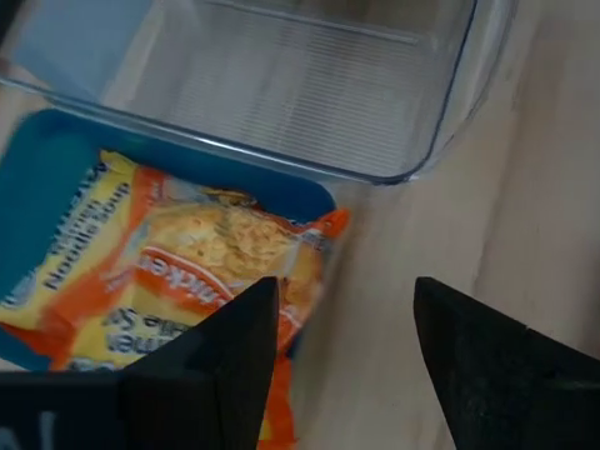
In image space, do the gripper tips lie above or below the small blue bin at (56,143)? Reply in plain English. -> In the picture, the gripper tips are below the small blue bin at (56,143).
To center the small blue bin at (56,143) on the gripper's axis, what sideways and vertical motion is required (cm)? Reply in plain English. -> To center the small blue bin at (56,143) on the tool axis, the gripper moves 16.1 cm left and 2.3 cm up.
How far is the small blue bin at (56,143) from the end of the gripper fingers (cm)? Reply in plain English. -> From the end effector fingertips to the small blue bin it is 21.4 cm.
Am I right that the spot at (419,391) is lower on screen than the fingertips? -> Yes.
